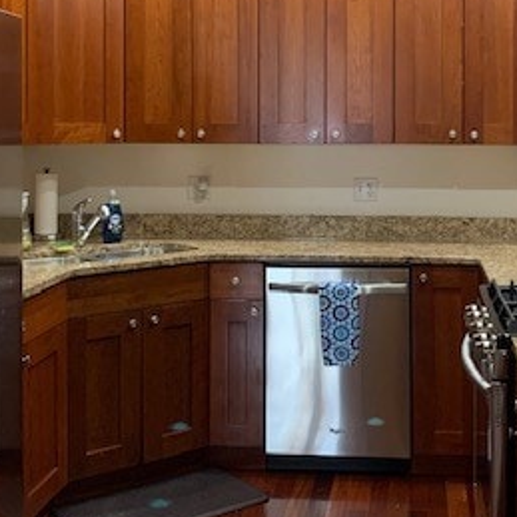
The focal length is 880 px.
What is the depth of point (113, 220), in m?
3.910
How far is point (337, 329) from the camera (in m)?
3.492
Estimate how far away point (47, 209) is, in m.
3.906
